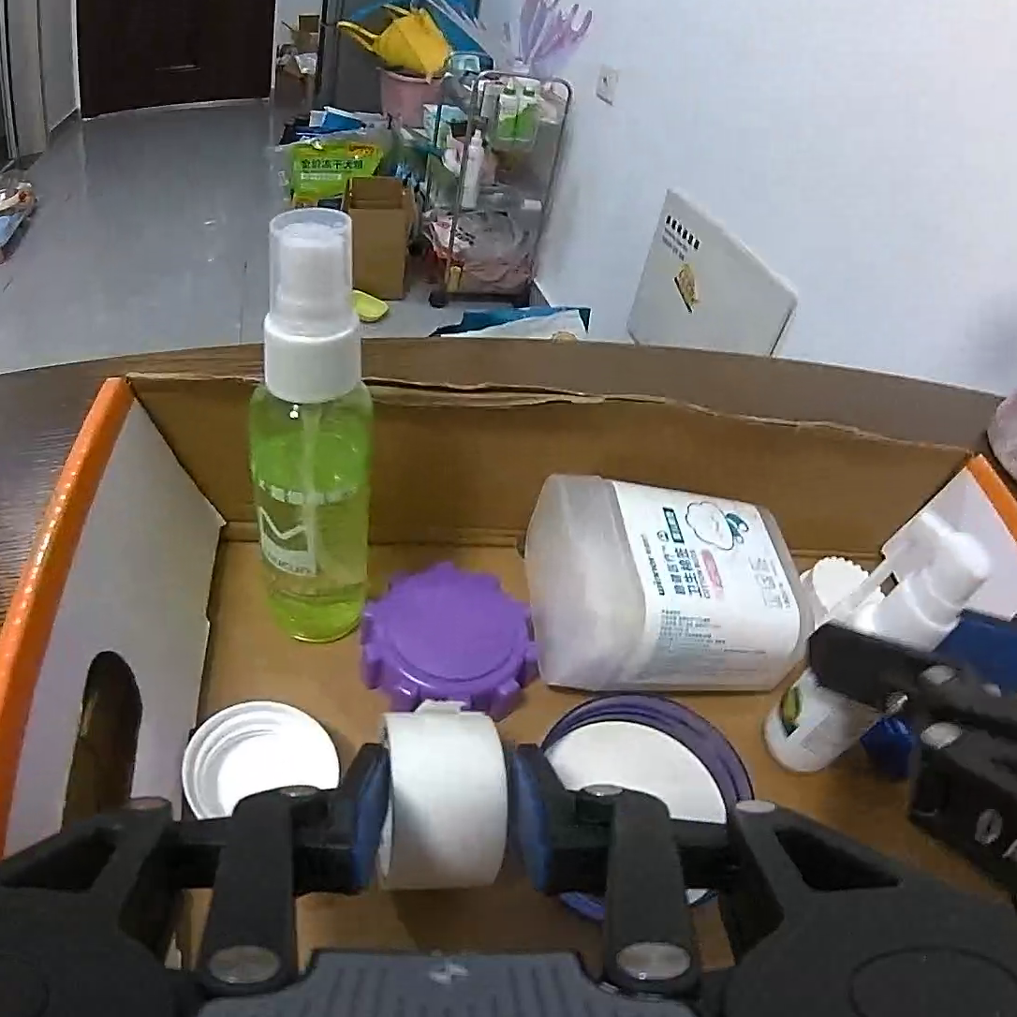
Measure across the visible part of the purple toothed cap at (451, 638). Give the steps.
Real span ≈ 5.2 cm
Endpoints: (360, 631), (535, 645)
Span in pixels = √((535 − 360)² + (645 − 631)²) = 176 px
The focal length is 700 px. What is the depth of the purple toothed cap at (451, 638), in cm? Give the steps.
Depth = focal length × real span ÷ span in pixels = 700 × 5.2 ÷ 176 = 20.7 cm
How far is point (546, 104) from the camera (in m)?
1.415
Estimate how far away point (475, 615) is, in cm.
20.9
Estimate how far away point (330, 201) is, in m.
2.137
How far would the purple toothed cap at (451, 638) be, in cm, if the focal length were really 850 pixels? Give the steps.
Depth = focal length × real span ÷ span in pixels = 850 × 5.2 ÷ 176 = 25.1 cm
